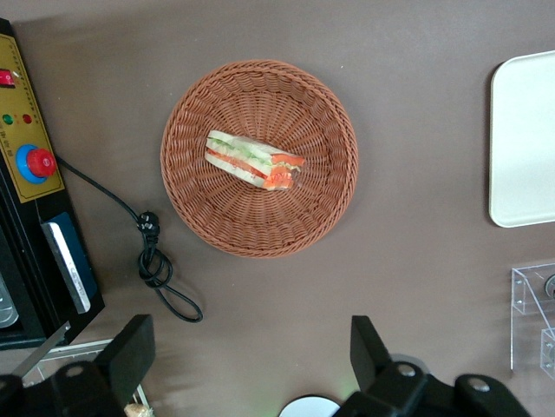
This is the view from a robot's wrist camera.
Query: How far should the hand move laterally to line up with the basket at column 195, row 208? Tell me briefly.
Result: Close to 12.1 centimetres left.
